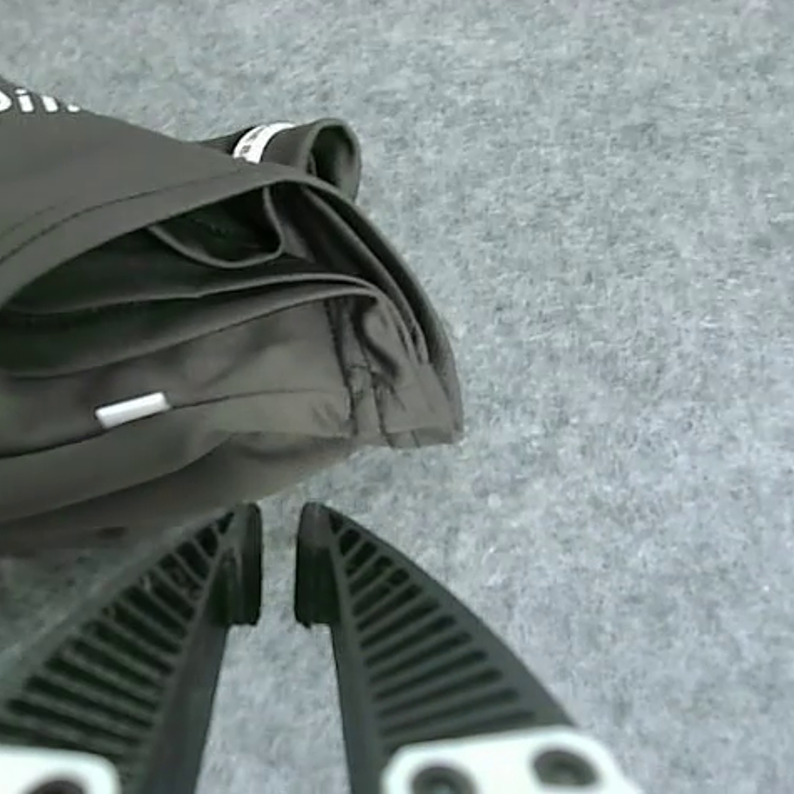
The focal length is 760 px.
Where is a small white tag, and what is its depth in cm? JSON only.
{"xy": [129, 408], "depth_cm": 14.9}
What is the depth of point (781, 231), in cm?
21.9
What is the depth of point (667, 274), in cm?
21.8
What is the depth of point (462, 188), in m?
0.234
